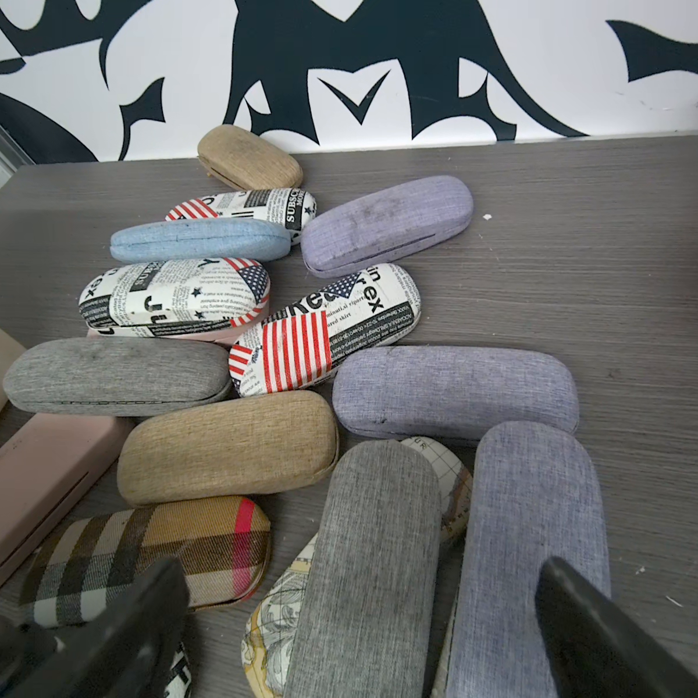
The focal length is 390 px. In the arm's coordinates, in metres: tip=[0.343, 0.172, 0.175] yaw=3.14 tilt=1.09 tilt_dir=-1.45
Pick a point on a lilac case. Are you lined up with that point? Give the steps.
Lilac case: pixel (529, 544)
Spot straight below the gripper: (416, 606)
Gap right in the image ≈ 0.051 m
Gap up in the image ≈ 0.021 m
Image right, in the arm's axes = (cos(yaw), sin(yaw)) = (cos(3.14), sin(3.14)) = (-1.000, 0.002)
Image up, in the arm's axes = (-sin(yaw), cos(yaw)) = (-0.002, -1.000)
Move = gap right × image right + gap up × image up = 0.051 × (-1.000, 0.002) + 0.021 × (-0.002, -1.000) = (-0.051, -0.021) m
Target = tip + move = (0.343, 0.172) + (-0.051, -0.021) = (0.292, 0.151) m
Length of the move = √((-0.051)² + (-0.021)²) = 0.055 m
Lined up (within 0.02 m)? 0.055 ≥ 0.02, so no
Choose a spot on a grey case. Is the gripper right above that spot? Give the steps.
Grey case: pixel (371, 544)
Spot straight below the gripper: (416, 606)
Gap right in the image ≈ -0.017 m
Gap up in the image ≈ 0.022 m
Image right, in the arm's axes = (cos(yaw), sin(yaw)) = (cos(3.14), sin(3.14)) = (-1.000, 0.002)
Image up, in the arm's axes = (-sin(yaw), cos(yaw)) = (-0.002, -1.000)
Move = gap right × image right + gap up × image up = -0.017 × (-1.000, 0.002) + 0.022 × (-0.002, -1.000) = (0.017, -0.022) m
Target = tip + move = (0.343, 0.172) + (0.017, -0.022) = (0.360, 0.150) m
Length of the move = √(0.017² + (-0.022)²) = 0.028 m
Lined up (within 0.02 m)? 0.028 ≥ 0.02, so no
